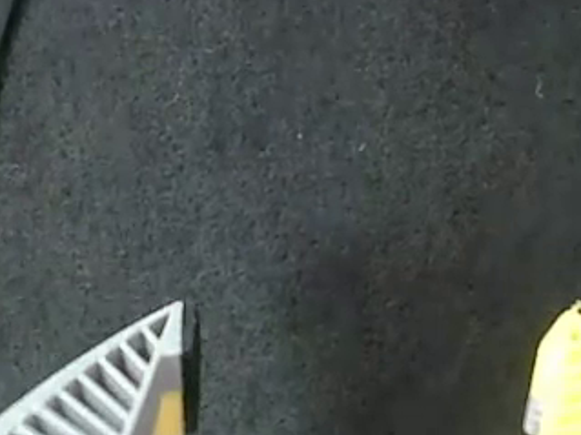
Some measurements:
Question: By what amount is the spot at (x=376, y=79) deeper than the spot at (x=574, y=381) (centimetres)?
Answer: ~3.8 centimetres

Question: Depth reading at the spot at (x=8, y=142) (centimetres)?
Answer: ~17.1 centimetres

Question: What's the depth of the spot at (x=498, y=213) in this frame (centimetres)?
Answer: ~14.3 centimetres

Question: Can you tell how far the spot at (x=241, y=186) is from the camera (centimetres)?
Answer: ~15.6 centimetres

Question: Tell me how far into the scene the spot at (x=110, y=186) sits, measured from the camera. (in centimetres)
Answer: ~16.3 centimetres

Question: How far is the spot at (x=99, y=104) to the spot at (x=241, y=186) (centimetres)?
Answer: ~3.6 centimetres

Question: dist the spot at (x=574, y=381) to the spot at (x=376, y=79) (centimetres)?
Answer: ~6.4 centimetres

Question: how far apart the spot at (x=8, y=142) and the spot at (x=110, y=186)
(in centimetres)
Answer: ~2.6 centimetres

